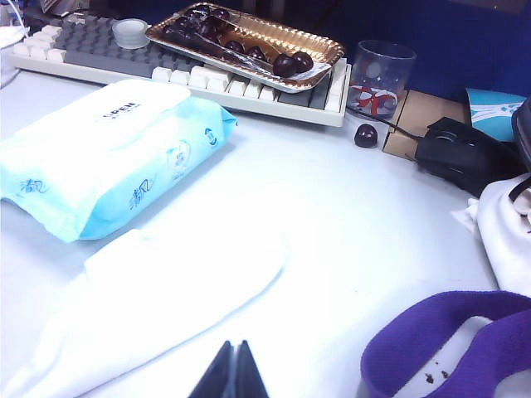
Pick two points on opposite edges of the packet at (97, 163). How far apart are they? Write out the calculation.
True span ≈ 19.1 cm
Opposite edges: (20, 207), (209, 101)
Span in pixels = √((209 - 20)² + (207 - 101)²) = 217 px
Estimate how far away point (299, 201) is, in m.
0.362
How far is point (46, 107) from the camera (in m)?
0.434
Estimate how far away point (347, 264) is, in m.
0.305
